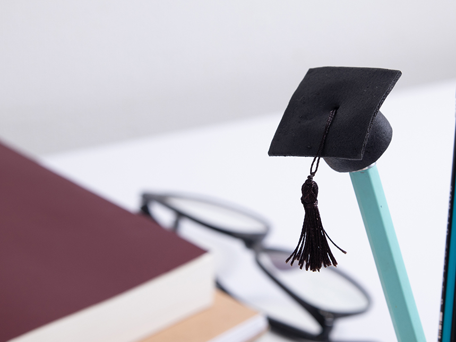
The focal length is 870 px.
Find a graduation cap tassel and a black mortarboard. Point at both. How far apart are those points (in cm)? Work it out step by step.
Graduation cap tassel: pixel (312, 222), depth ≈ 23.5 cm
Black mortarboard: pixel (333, 137), depth ≈ 21.9 cm
Difference in the image plane ≈ 2.3 cm
Depth difference = 23.5 - 21.9 = 1.6 cm
Distance = √(difference in the image plane² + depth difference²) = √(2.3² + 1.6²) = 2.8 cm
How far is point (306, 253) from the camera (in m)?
0.234
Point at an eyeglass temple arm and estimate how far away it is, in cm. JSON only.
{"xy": [321, 338], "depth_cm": 38.5}
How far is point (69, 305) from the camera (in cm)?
32.7
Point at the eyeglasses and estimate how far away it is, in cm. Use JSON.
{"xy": [249, 281], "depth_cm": 44.8}
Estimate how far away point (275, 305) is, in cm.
42.4
